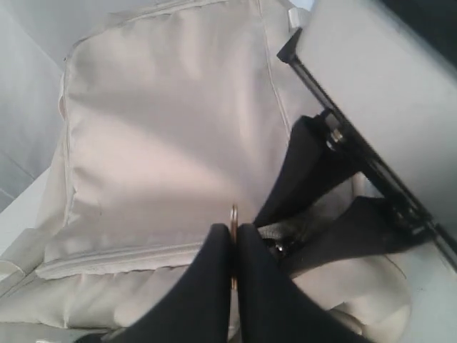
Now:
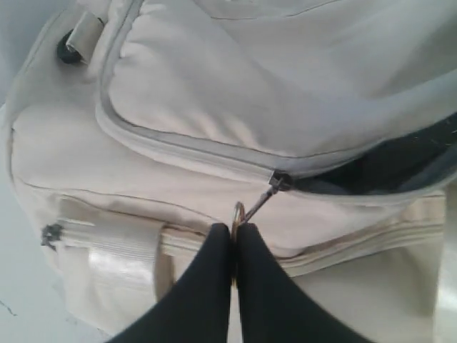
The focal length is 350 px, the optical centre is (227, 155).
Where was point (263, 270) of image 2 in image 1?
on the gripper
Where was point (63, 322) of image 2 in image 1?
out of view
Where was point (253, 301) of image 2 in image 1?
on the gripper
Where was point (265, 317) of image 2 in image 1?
on the gripper
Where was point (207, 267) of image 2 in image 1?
on the gripper
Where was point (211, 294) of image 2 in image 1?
on the gripper
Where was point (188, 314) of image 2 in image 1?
on the gripper
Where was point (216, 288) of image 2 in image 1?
on the gripper
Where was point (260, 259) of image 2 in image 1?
on the gripper
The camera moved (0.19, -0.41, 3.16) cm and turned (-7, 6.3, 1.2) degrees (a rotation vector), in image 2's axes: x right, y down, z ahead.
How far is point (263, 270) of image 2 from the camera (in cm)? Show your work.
In image 1: it moves with the camera, so can't triangulate
Estimated depth ≈ 8.6 cm
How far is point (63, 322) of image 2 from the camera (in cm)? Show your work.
In image 1: out of view, so can't triangulate
Estimated depth ≈ 34.4 cm
